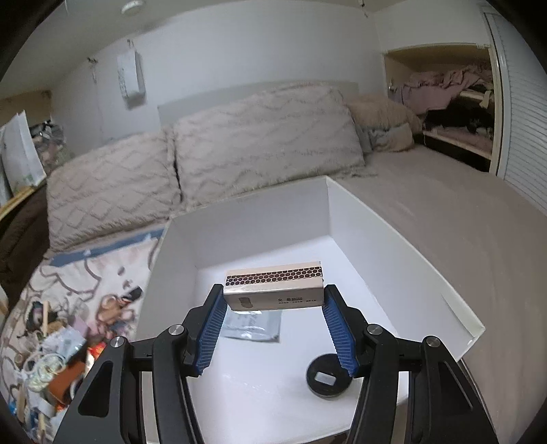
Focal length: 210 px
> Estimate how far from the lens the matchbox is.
Somewhere near 10.7 cm.
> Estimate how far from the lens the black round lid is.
Somewhere near 16.8 cm.
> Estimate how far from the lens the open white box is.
Somewhere near 17.7 cm.
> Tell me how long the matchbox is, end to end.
Probably 5.3 cm.
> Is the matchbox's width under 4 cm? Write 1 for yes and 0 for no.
1
